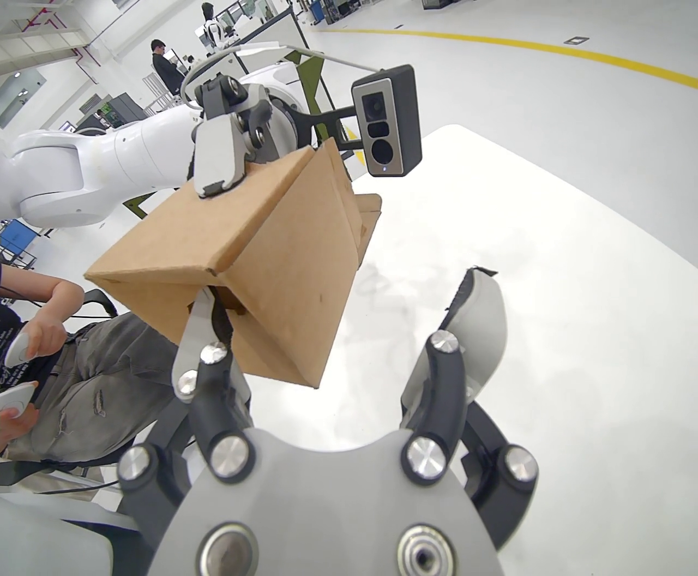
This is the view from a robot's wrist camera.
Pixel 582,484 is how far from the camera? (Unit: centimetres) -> Around 17.9 cm.
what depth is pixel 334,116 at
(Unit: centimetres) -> Maybe 21.2 cm.
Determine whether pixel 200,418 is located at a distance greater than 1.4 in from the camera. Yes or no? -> yes
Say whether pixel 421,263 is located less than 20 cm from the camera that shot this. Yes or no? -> no
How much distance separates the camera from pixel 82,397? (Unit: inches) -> Around 22.4 in.
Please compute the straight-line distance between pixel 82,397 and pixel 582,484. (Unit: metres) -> ~0.903 m
